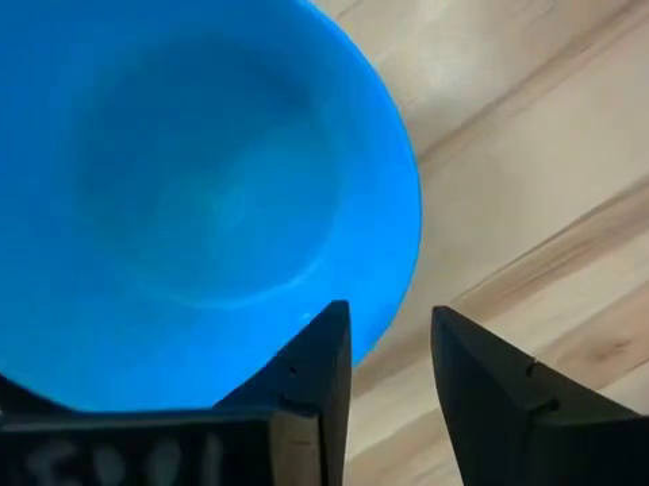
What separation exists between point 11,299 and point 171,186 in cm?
5.2

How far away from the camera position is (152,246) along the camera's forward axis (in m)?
0.149

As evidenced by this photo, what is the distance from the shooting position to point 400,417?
188 mm

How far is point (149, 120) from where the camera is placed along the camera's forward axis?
0.440 ft

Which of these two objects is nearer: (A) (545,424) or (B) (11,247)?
(A) (545,424)

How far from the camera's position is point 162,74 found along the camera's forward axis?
129 millimetres

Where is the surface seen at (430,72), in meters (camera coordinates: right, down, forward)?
(0.032, -0.051, 0.130)

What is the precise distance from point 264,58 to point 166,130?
0.121 ft

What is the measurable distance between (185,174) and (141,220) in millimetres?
22

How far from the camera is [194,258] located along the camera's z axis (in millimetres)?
152

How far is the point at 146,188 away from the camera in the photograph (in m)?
0.142

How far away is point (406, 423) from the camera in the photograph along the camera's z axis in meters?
0.190

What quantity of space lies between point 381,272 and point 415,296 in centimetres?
4.1

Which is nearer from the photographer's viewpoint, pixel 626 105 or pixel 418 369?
pixel 626 105

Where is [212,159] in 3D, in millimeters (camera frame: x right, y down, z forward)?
(-34, -26, 140)

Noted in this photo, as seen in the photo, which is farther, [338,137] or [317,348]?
[338,137]

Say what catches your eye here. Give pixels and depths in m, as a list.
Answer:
- blue mini bowl (177, 189): 0.143 m

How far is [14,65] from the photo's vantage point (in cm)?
11.2
